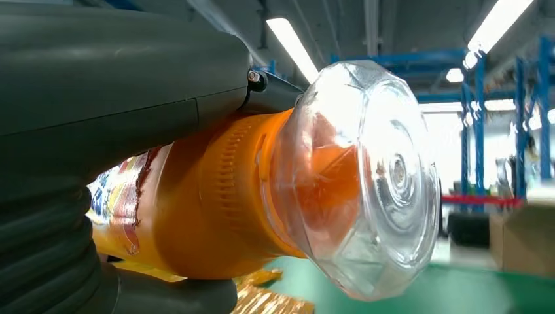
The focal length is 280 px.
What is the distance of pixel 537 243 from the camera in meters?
0.593

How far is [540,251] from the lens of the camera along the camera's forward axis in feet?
1.934

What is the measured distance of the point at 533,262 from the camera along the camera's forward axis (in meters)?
0.594
